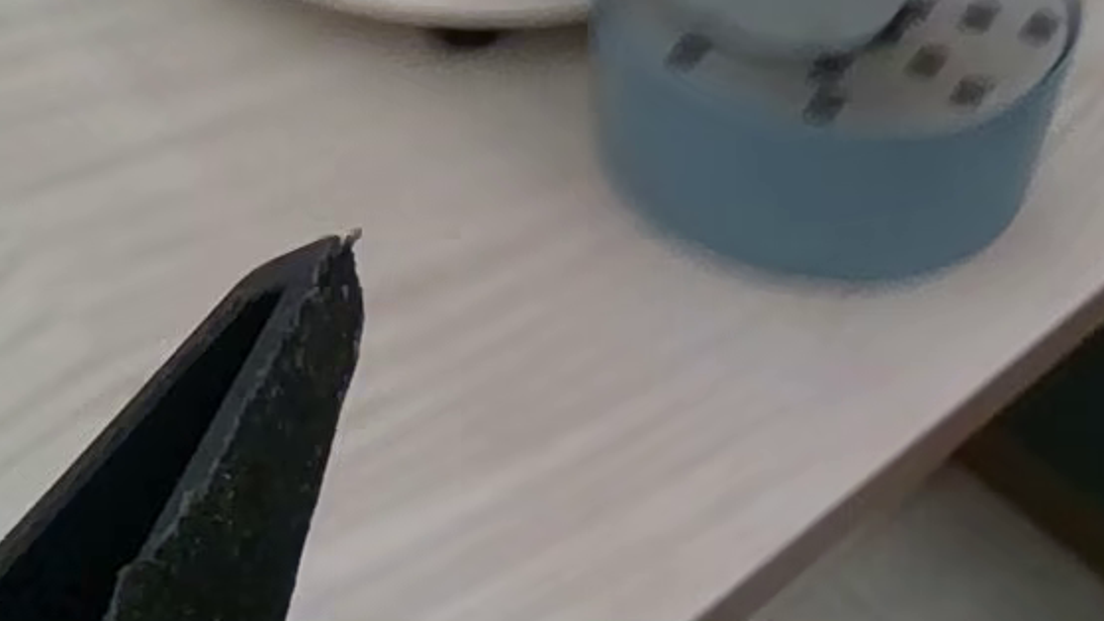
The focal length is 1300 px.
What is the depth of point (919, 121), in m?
0.290
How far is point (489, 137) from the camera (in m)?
0.342
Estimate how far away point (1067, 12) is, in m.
0.320
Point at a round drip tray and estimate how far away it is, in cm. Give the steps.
Pixel: (833, 163)
Opposite edges: (597, 86), (1062, 74)
Size in pixels = √((1062 − 597)² + (86 − 74)²) = 465 px
True size ≈ 11.1 cm
Depth = focal length × true size / size in pixels = 1300 × 11.1 / 465 = 31.0 cm
